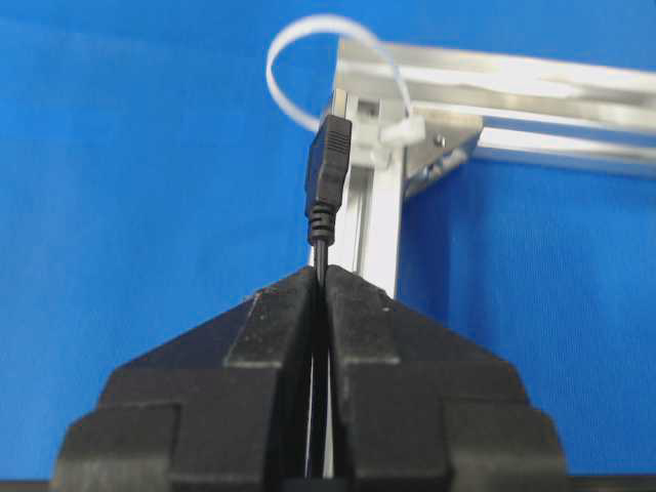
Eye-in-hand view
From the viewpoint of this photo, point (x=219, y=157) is 26.3cm away.
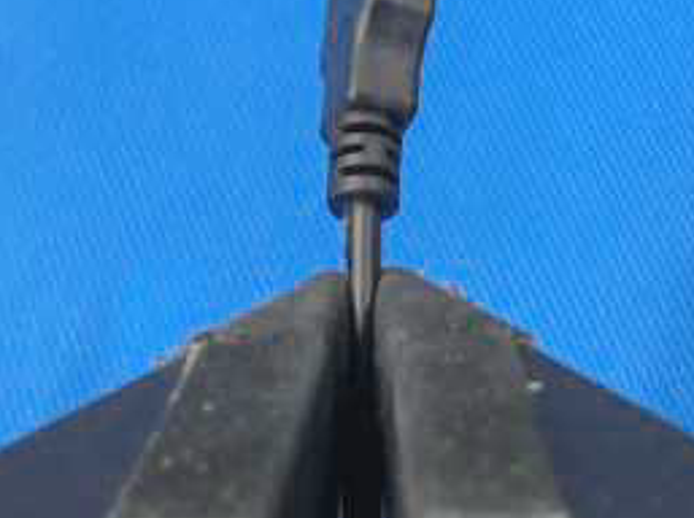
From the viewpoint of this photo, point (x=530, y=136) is 25.5cm away.
